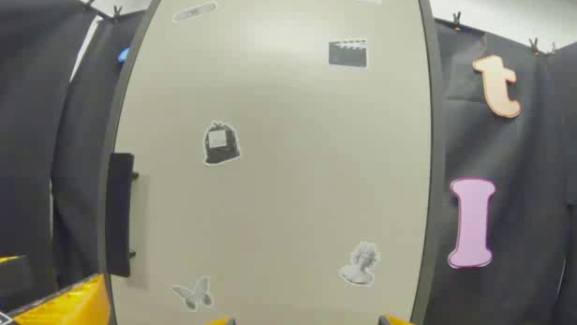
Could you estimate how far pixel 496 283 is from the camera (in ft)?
2.455

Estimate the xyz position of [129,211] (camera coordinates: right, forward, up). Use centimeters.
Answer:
(-16.3, 27.2, -5.0)

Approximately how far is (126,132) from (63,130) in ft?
2.949

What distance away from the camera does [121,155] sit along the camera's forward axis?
0.908 feet

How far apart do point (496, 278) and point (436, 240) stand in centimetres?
79.5

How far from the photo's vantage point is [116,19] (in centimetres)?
98.3

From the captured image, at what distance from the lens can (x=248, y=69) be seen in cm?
32.1

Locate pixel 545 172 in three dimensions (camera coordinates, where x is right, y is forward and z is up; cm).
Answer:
(81.0, 69.7, 0.4)

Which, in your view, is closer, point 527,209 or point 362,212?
point 362,212

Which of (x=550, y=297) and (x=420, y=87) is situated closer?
(x=420, y=87)

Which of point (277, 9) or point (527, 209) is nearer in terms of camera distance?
point (277, 9)

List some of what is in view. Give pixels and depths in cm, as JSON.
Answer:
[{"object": "cabinet door", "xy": [272, 199], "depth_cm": 29.5}, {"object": "door handle", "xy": [120, 214], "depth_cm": 26.9}]

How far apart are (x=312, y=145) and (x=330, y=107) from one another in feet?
0.166

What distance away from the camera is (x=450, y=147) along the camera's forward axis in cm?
86.2

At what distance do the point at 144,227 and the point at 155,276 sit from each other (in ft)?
0.210

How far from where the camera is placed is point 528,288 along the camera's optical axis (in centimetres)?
64.6

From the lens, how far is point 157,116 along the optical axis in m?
0.318

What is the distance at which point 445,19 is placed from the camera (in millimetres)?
948
